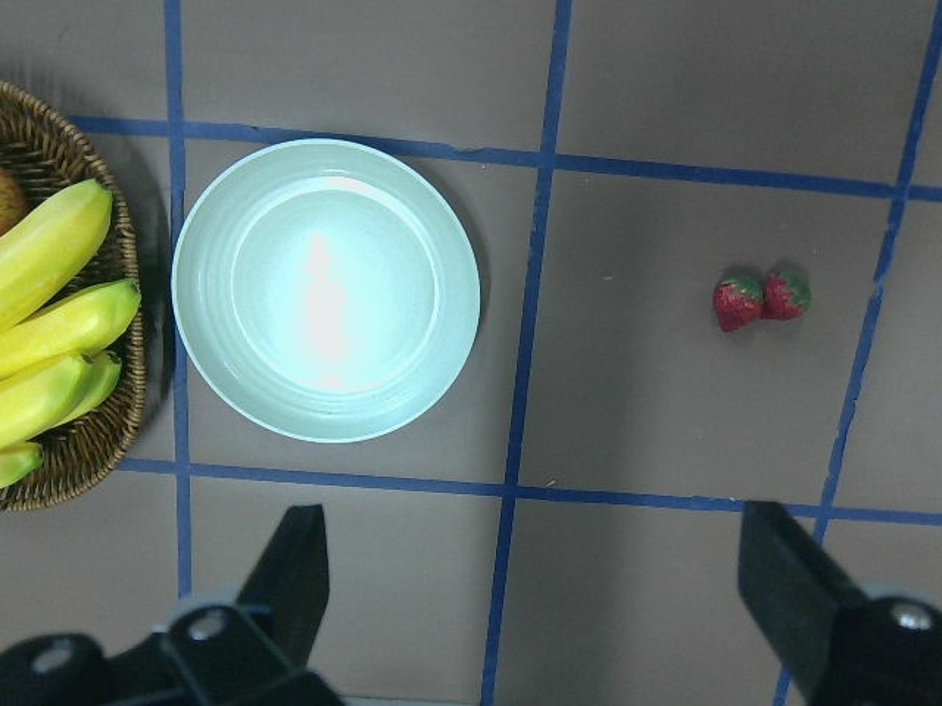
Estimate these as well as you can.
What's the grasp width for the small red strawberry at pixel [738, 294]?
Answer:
Roughly 3.1 cm.
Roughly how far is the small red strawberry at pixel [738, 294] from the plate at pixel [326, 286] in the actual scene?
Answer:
Roughly 27.1 cm.
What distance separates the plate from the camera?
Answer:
Roughly 45.9 cm.
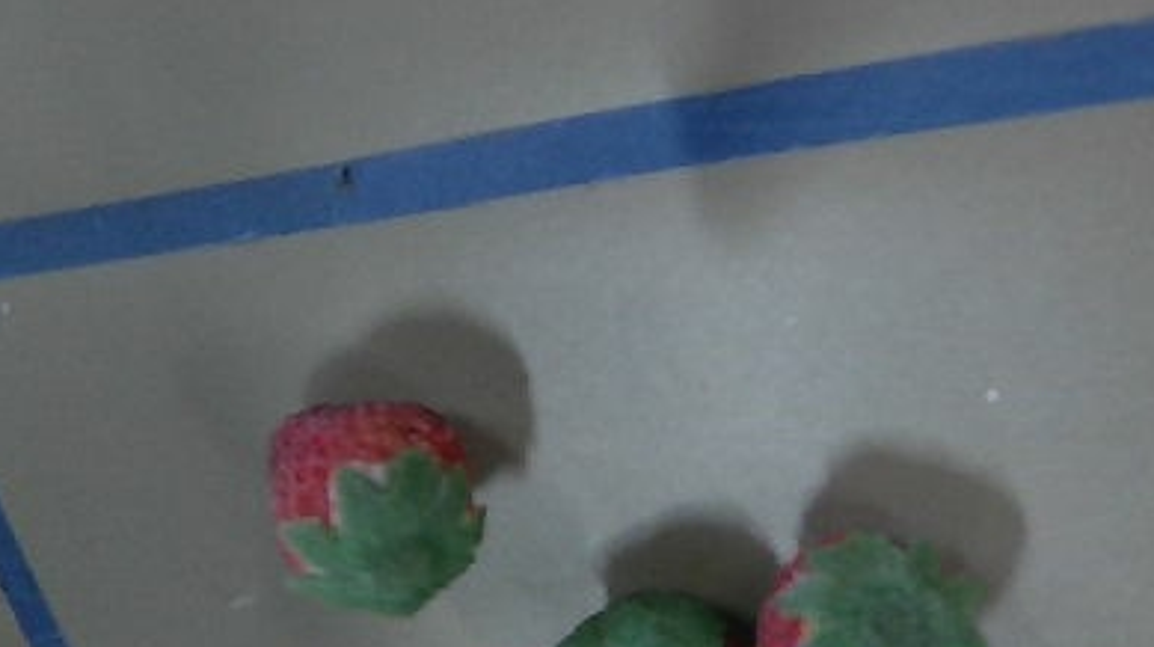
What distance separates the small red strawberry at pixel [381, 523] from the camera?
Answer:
Roughly 20.4 cm.
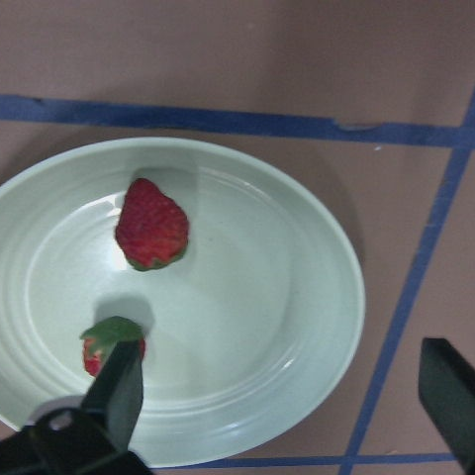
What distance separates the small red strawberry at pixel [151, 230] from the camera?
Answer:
Roughly 18.8 cm.
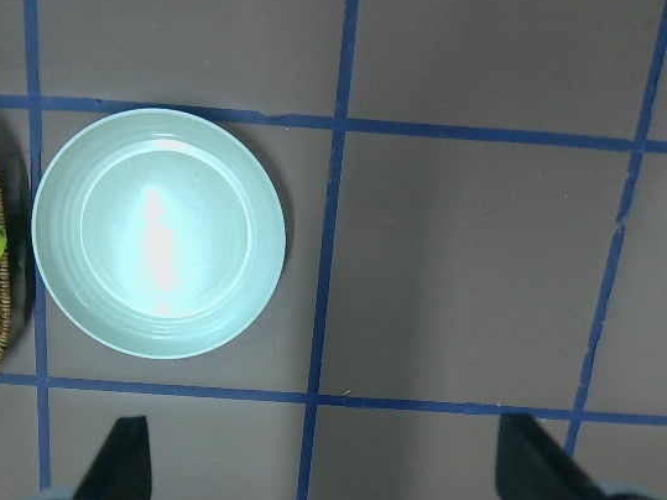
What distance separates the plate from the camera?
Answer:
Roughly 46.7 cm.
